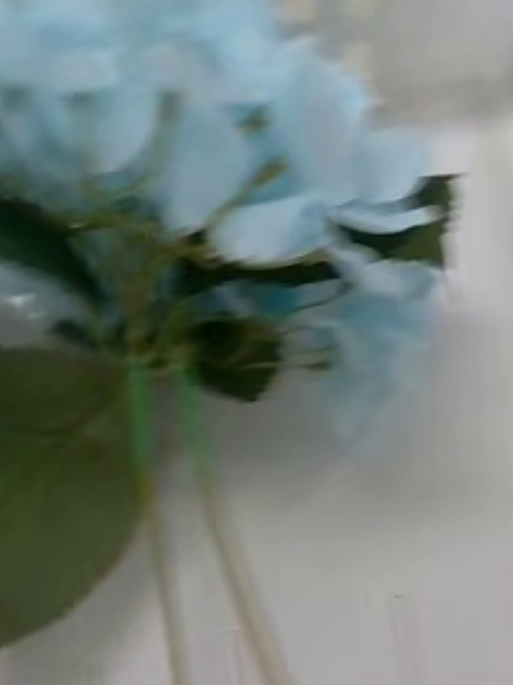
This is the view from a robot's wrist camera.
**What's the distance from my viewpoint to the spot at pixel column 471, row 61?**
In camera coordinates, the spot at pixel column 471, row 61 has a depth of 14.5 inches.

**Guess how far the spot at pixel column 344, row 505 is from the lens.**
Seen from the camera, the spot at pixel column 344, row 505 lies at a depth of 13.2 inches.

**how far away is the spot at pixel column 344, row 505 from the spot at pixel column 23, row 425**
The direct distance between the spot at pixel column 23, row 425 and the spot at pixel column 344, row 505 works out to 4.8 inches.

**Could you check which is nearer to the camera, the spot at pixel column 32, row 489 or the spot at pixel column 451, row 18?**
Of the spot at pixel column 451, row 18 and the spot at pixel column 32, row 489, the one nearer the lens is the spot at pixel column 32, row 489.

**How far away from the viewer does the spot at pixel column 476, row 460 sit?**
Along the camera's viewing axis, the spot at pixel column 476, row 460 is 13.3 inches out.

